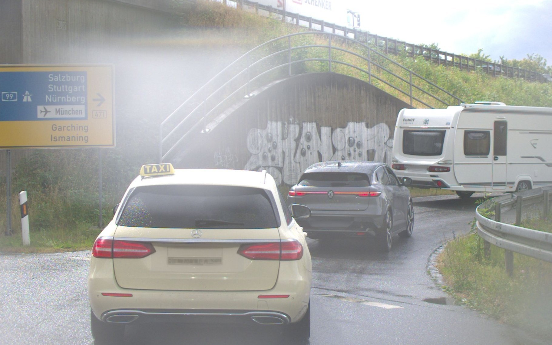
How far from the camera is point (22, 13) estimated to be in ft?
89.8

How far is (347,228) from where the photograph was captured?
55.0 ft

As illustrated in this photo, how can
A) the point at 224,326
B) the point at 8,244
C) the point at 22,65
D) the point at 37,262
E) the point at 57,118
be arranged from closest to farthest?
the point at 224,326 < the point at 37,262 < the point at 8,244 < the point at 57,118 < the point at 22,65

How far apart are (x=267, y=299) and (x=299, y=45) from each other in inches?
904

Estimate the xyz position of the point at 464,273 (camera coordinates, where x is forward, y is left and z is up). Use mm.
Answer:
(13527, -2449, -1311)

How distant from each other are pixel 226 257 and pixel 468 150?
1966 cm

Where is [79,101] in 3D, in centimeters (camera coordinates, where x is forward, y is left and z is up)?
(2217, 420, 151)

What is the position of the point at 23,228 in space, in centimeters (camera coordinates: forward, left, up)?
(2303, 560, -123)

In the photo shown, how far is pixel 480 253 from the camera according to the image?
604 inches

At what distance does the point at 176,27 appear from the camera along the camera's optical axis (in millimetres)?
33707

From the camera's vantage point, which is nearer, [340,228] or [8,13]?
[340,228]

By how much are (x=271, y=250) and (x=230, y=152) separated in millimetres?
19547

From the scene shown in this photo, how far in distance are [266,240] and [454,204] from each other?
2038 centimetres

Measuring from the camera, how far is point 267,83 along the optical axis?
29891 millimetres

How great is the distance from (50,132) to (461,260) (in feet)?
34.7

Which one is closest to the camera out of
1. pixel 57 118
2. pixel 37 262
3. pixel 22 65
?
pixel 37 262

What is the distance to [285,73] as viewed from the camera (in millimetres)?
30217

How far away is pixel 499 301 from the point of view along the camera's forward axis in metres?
11.2

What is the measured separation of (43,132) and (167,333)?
49.5ft

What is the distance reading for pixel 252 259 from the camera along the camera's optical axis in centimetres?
778

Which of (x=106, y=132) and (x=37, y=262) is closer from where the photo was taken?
(x=37, y=262)

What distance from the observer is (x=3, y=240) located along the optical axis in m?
19.9

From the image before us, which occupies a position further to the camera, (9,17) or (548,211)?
(9,17)
